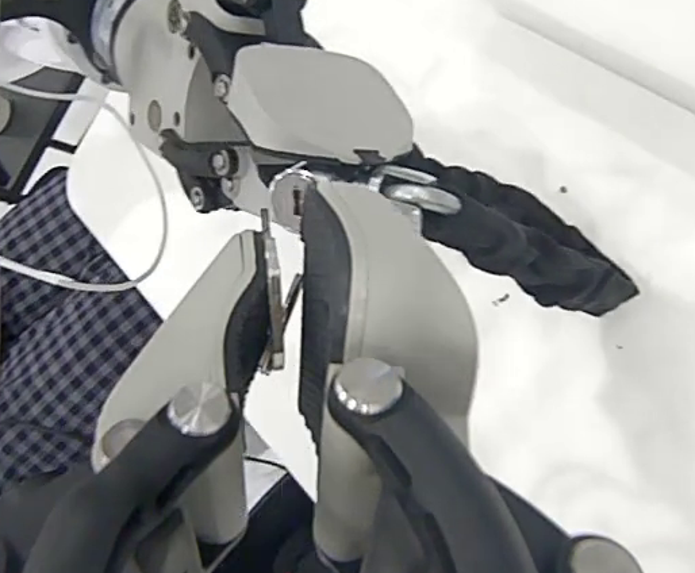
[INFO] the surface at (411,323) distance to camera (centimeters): 10
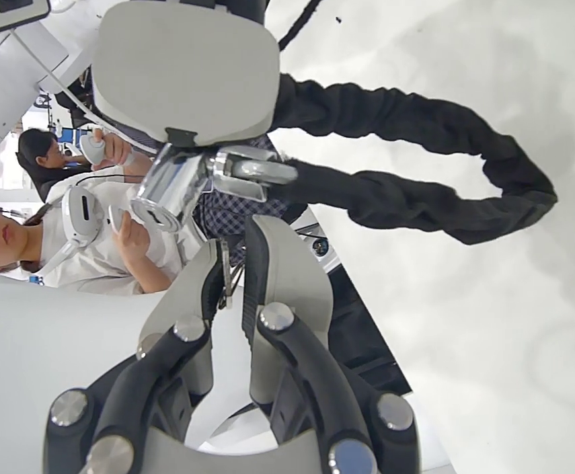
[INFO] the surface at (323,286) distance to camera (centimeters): 10
